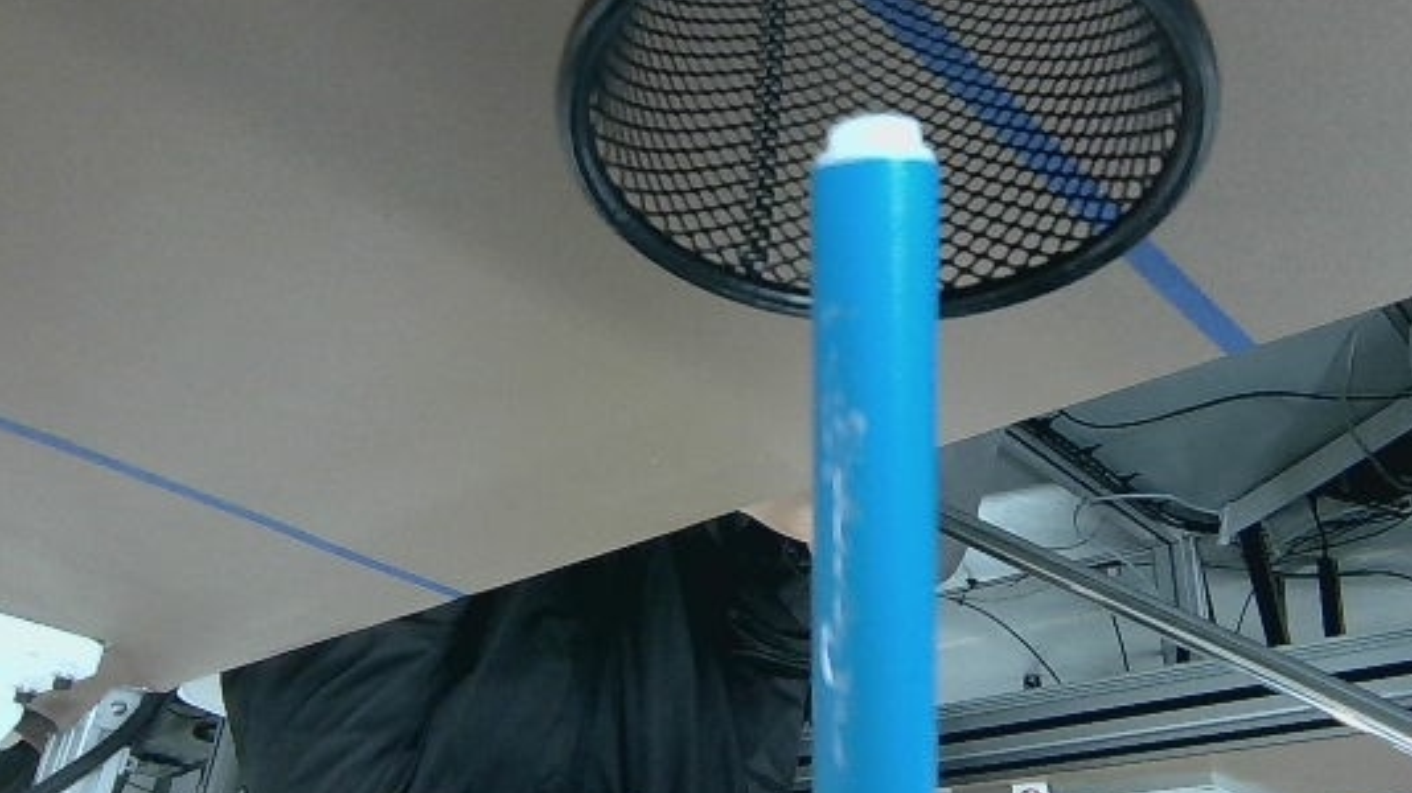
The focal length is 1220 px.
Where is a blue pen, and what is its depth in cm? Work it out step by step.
Position in the image: (873, 574)
Endpoints: (813, 555), (934, 555)
Apparent size = 934 - 813 = 121 px
Physical size ≈ 1.3 cm
Distance from the camera = focal length · physical size / apparent size = 1220 · 1.3 / 121 = 13.1 cm
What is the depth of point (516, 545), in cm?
57.0
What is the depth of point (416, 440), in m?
0.478
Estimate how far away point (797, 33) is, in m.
0.228
